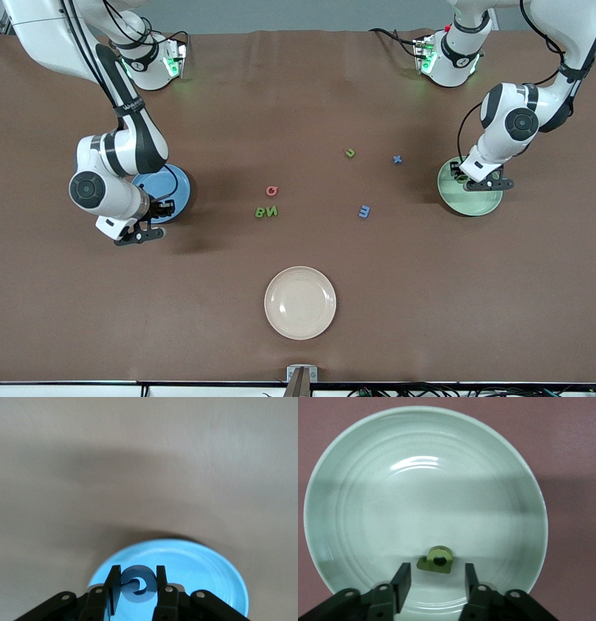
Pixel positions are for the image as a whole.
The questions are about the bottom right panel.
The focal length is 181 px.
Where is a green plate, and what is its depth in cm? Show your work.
Position in the image: (424, 490)
Opposite edges: (304, 513), (546, 513)
Apparent size = 546 - 304 = 242 px
True size ≈ 19.1 cm
Depth = focal length * true size / apparent size = 181 * 19.1 / 242 = 14.3 cm
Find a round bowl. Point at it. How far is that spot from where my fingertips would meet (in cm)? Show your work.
Where the fingertips would meet: pixel (437, 579), depth ≈ 16.4 cm
Round bowl: pixel (424, 509), depth ≈ 16.2 cm
Forward = object depth - fingertip depth = 16.2 - 16.4 = -0.2 cm
Right of the fingertips ≈ -1.2 cm
Down from the fingertips ≈ -6.4 cm
Straight-line distance = sqrt(forward^2 + right^2 + down^2) = sqrt((-0.2)^2 + (-1.2)^2 + (-6.4)^2) = 6.5 cm
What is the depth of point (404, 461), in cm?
15.3
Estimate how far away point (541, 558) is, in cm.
13.8
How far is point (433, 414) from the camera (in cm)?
12.4
